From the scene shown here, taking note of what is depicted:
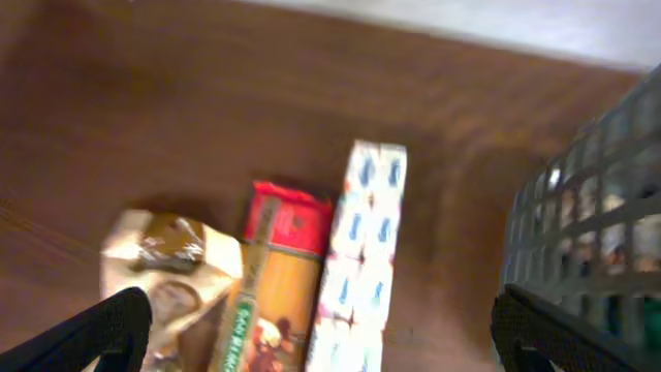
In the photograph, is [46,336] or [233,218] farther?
[233,218]

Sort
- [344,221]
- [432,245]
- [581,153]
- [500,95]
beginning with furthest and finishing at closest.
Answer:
[500,95], [432,245], [344,221], [581,153]

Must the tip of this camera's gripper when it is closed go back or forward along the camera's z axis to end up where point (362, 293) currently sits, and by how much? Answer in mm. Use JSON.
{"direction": "forward", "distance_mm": 188}

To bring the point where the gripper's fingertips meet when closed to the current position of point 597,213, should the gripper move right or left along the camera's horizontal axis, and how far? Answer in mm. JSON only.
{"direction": "right", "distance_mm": 157}

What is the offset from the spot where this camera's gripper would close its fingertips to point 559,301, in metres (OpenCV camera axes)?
(0.151, 0.042, 0.124)

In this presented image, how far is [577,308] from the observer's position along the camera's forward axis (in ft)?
0.649

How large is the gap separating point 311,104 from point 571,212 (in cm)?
29.8

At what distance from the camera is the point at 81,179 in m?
0.397

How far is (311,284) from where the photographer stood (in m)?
0.325

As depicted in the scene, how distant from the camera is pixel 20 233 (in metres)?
0.377

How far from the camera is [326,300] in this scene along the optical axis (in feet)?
0.932

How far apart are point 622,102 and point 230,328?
347 millimetres

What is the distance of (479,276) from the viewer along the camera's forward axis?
35.7cm

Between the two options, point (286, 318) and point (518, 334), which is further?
point (286, 318)

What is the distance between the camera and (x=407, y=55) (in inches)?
17.45

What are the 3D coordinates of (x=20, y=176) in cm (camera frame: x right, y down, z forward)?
(-37.5, -1.3, 39.9)

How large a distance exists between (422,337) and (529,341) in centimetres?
28.6

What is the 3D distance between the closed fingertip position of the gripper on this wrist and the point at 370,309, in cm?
19.9

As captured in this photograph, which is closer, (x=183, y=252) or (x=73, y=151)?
(x=183, y=252)

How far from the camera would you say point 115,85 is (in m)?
0.436

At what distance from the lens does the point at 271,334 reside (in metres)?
0.310

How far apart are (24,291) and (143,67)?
0.970 ft

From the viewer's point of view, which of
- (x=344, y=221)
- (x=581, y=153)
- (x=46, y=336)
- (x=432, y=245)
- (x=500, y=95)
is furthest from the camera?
(x=500, y=95)

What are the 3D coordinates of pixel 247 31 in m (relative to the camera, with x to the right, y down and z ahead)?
(-0.116, -0.213, 0.458)

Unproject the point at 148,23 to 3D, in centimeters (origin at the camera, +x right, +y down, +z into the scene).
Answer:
(-25.8, -22.9, 46.5)

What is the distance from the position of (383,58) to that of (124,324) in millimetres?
431

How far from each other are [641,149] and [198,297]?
0.342 meters
